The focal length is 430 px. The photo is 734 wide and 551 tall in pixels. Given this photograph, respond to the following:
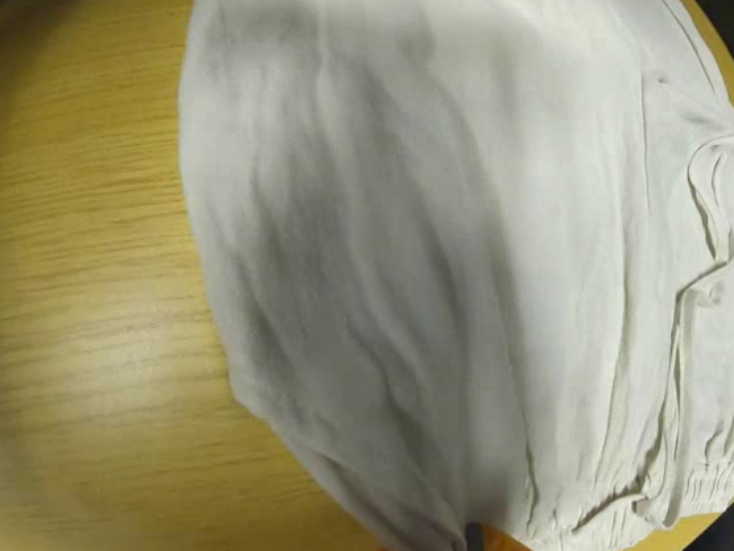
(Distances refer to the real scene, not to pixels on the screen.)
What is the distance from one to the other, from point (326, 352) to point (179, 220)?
0.058 meters

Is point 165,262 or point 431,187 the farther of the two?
point 431,187

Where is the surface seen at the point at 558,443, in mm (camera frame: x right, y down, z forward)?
(71, 71, 135)

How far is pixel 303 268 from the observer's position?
0.376 feet

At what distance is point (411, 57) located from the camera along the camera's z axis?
130mm

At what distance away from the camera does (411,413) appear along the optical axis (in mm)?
118

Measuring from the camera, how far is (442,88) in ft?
0.434

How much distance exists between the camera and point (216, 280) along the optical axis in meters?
0.109

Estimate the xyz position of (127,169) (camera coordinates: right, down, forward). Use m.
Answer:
(-0.068, -0.036, 0.103)

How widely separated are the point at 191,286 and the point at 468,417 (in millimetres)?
94

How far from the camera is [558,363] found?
5.46 inches

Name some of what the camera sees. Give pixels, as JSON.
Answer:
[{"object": "table", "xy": [42, 334]}]

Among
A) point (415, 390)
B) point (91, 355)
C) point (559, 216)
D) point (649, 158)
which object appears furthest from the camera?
point (649, 158)

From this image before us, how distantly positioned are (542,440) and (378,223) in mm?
105

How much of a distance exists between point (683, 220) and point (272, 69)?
21.2 centimetres

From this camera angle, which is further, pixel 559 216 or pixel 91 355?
pixel 559 216

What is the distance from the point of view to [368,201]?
4.75 inches

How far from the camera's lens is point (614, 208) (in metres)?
0.154
